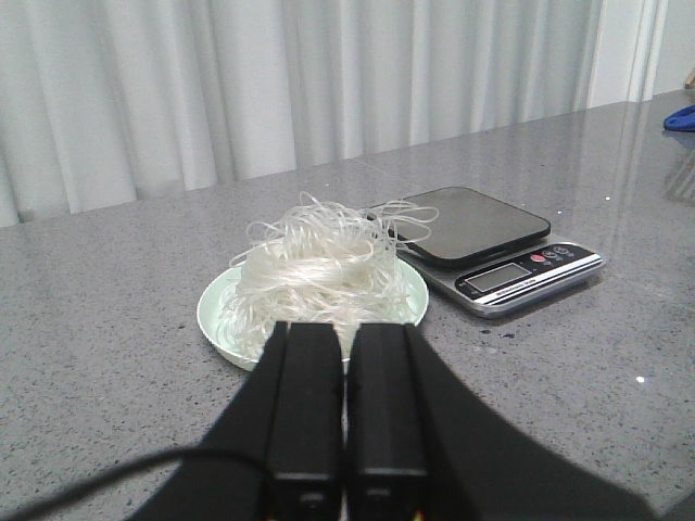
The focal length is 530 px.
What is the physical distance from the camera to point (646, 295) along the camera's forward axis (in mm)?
443

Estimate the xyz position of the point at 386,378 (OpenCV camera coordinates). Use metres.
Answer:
(0.007, 0.026, 0.096)

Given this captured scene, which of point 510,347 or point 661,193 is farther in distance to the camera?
point 661,193

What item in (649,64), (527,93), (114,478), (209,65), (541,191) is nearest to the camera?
(114,478)

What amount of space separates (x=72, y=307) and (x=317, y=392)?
44.7 centimetres

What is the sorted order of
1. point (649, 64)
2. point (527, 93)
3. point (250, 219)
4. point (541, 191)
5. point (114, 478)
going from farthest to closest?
point (649, 64)
point (527, 93)
point (541, 191)
point (250, 219)
point (114, 478)

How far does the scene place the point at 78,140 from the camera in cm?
65.6

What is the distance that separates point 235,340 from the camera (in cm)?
37.4

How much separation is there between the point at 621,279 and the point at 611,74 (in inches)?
31.53

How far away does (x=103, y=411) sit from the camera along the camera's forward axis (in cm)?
34.5

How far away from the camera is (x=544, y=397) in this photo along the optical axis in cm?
33.7

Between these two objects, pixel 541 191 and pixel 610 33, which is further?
pixel 610 33

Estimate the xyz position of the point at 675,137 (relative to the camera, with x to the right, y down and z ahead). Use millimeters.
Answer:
(535, -162, 877)

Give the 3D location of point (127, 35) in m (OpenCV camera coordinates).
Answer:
(-0.272, -0.248, 0.662)

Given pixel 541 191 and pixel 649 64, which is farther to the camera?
pixel 649 64

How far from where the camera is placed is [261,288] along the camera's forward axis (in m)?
0.375

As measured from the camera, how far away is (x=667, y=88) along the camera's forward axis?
3.954ft

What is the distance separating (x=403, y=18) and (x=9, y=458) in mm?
765

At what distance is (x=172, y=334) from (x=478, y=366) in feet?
0.770

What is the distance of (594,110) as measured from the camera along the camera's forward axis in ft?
3.584

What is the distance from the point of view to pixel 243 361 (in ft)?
1.176

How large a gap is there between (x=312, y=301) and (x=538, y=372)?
0.521ft

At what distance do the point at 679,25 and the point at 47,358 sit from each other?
1.307 m
